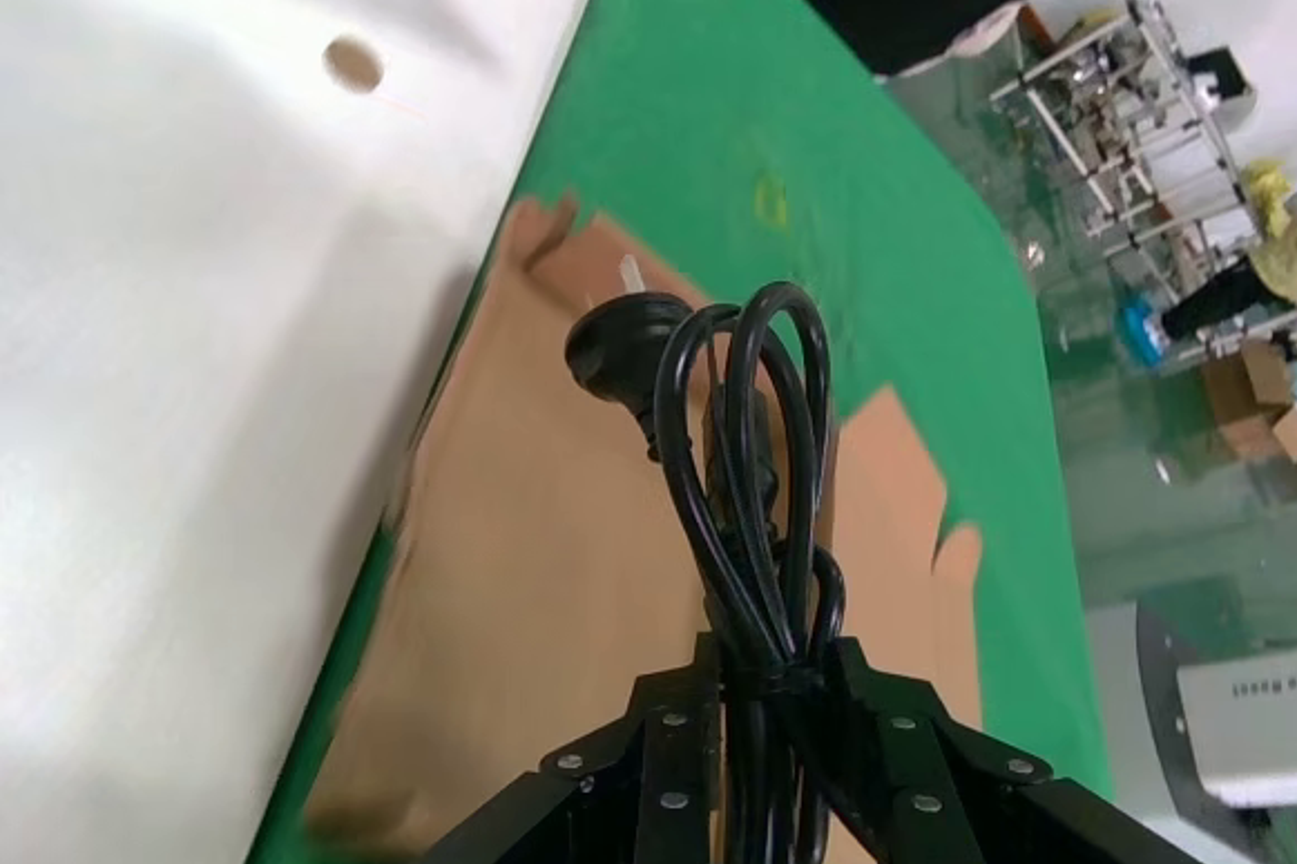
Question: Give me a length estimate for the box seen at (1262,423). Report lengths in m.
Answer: 0.64 m

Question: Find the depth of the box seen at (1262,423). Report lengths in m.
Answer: 4.83 m

